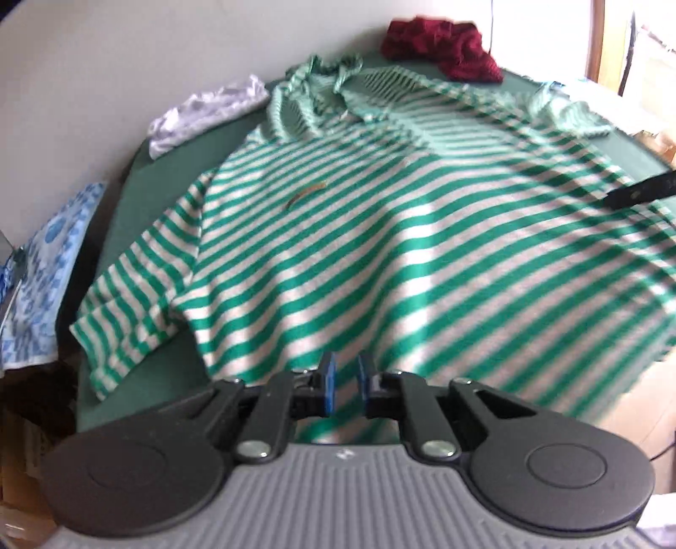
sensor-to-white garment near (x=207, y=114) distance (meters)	0.49
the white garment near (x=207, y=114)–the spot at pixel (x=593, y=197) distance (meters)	0.61
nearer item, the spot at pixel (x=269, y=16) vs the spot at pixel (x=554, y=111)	spot at pixel (x=554, y=111)
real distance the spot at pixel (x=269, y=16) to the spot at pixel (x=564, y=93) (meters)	0.63
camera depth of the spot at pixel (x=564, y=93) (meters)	0.39
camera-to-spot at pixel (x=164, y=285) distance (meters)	0.25
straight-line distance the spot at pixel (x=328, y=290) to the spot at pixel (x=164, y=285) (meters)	0.16
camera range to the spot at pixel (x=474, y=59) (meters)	0.46
